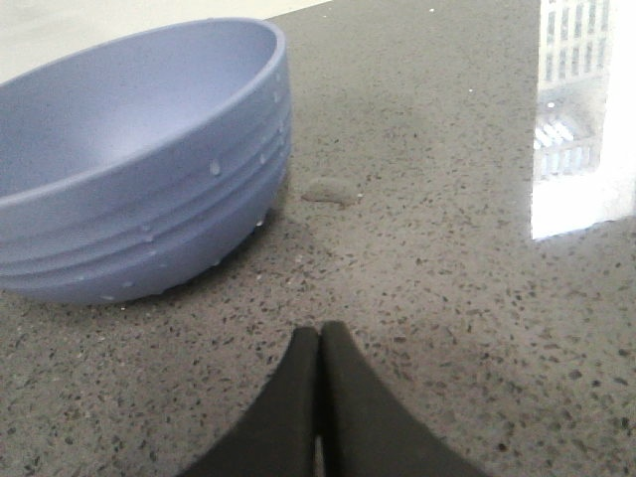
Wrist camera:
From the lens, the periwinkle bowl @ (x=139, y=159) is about 0.125 m away.
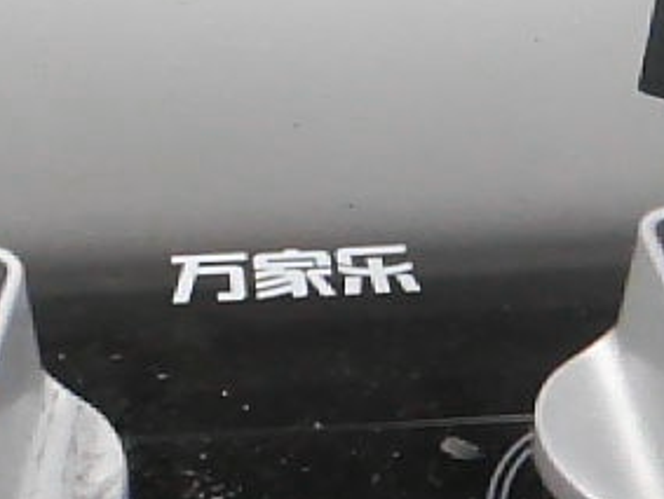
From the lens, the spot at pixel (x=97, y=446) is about 0.151 m away.
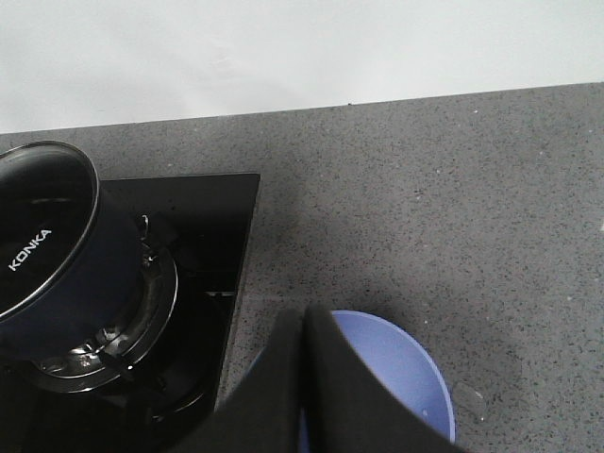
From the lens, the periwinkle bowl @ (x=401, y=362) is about 0.354 m away.
